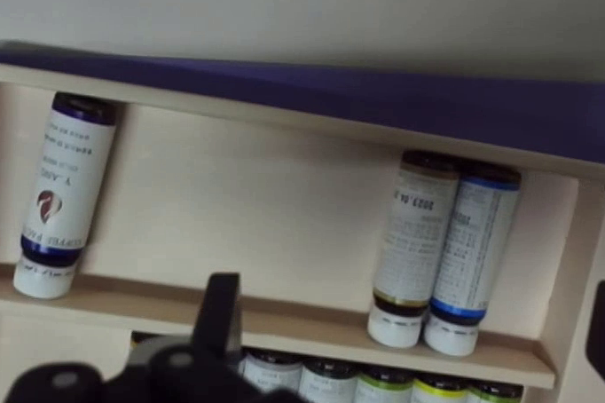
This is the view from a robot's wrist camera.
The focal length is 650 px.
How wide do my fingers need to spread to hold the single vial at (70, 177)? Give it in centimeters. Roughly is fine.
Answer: Best guess: 2 cm.
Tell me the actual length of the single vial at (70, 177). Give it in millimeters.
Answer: Approximately 80 mm.
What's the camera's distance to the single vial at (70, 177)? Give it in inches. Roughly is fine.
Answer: 10 in from the camera.
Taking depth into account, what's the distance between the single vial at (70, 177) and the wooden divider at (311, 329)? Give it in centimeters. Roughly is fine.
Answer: 11 cm
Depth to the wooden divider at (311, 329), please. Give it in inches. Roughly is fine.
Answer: The wooden divider at (311, 329) sits about 11 in away.
